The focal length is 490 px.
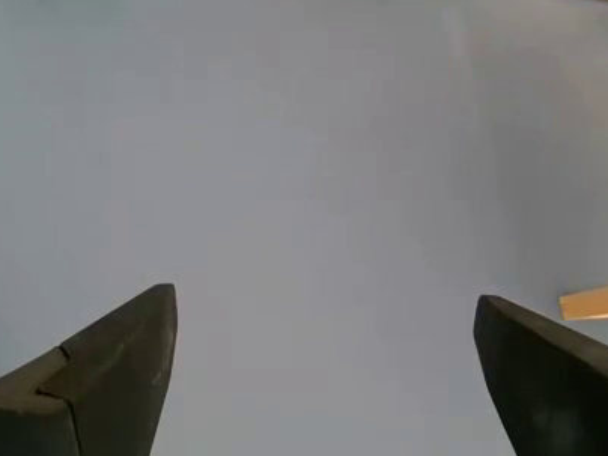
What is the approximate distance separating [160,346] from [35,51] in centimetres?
30.6

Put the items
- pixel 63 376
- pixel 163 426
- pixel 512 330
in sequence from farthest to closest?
pixel 163 426 > pixel 512 330 > pixel 63 376

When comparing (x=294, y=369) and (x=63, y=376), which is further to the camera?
(x=294, y=369)

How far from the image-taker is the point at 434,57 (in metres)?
0.46

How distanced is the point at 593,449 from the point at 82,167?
12.01 inches

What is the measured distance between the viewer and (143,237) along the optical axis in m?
0.30

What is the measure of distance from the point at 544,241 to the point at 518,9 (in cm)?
26.5

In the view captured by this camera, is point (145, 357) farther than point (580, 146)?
No

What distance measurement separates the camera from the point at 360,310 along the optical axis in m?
0.34

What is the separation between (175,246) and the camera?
0.31 meters

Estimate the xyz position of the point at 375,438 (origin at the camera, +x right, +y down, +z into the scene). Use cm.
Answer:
(4.6, 13.7, 31.7)

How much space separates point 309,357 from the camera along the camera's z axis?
1.048ft

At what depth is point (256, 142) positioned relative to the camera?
1.175 feet

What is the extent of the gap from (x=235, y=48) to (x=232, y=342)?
0.732 feet

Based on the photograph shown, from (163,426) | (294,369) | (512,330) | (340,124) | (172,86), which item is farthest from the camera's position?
(340,124)

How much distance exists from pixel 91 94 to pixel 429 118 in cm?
27.5

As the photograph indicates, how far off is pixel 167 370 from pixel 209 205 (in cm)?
23.9

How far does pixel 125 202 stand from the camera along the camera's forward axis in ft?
1.01

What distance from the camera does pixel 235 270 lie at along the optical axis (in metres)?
0.32

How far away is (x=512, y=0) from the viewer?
0.53 m

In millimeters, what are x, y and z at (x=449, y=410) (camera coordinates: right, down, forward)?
(101, 128, 344)

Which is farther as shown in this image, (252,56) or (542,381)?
(252,56)

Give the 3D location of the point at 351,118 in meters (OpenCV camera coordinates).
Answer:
(0.038, -0.089, 0.399)
